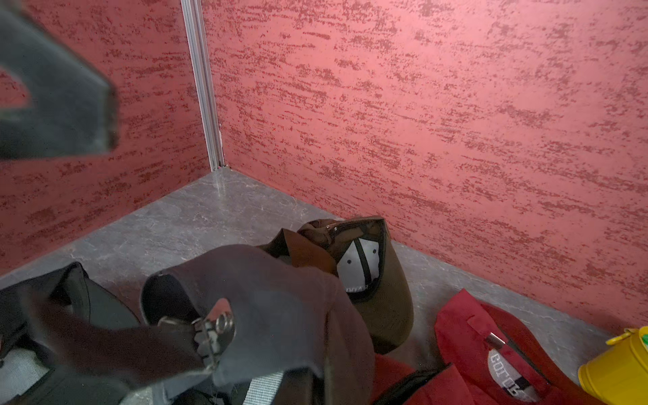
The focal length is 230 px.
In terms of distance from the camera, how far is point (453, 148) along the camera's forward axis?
0.424 m

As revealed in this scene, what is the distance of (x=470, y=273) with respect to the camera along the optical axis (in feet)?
1.679

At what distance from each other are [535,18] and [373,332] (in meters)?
0.480

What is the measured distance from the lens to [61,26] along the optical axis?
16.09 inches

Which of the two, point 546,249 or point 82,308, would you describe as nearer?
point 82,308

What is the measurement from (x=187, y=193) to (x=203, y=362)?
25.71 inches

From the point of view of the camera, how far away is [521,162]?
0.381 meters

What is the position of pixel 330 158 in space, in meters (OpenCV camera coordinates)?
(0.027, -0.094, 0.571)

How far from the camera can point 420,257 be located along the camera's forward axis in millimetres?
537

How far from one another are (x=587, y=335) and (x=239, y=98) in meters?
0.907

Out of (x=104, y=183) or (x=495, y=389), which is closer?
(x=495, y=389)

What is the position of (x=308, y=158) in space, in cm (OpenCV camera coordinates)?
(-3.1, -9.9, 60.7)

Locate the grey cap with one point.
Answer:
(280, 315)

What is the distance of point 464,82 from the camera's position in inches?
14.69

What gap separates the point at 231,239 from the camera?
0.522m

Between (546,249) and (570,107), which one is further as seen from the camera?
(546,249)

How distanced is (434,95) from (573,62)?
0.556 ft

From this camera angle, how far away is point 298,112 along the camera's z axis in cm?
56.0
